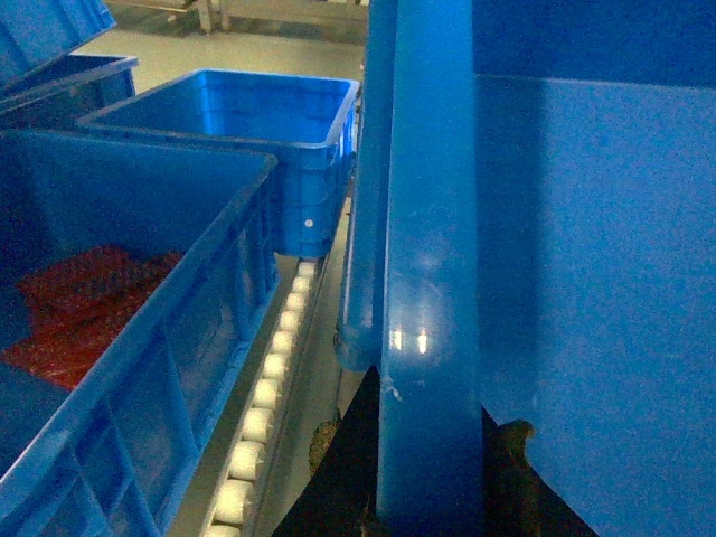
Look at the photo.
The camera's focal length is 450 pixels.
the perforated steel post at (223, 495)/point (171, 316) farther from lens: perforated steel post not found
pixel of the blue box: (133, 337)
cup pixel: cup not found
